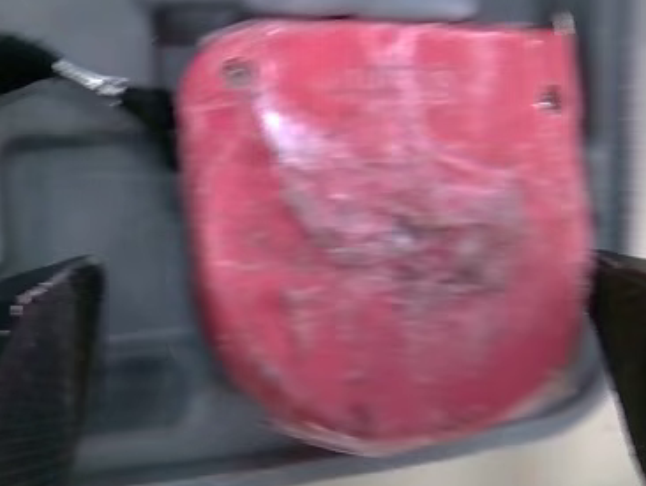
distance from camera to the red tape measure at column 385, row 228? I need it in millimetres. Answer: Estimated at 91 mm.
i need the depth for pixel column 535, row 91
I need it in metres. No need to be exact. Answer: Looks like 0.10 m.
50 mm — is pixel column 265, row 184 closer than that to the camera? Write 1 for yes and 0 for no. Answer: 0
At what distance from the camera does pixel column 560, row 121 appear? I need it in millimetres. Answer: 101 mm, roughly.
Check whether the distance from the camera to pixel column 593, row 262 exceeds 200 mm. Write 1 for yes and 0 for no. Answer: 0
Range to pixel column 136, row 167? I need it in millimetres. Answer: The depth is 99 mm.
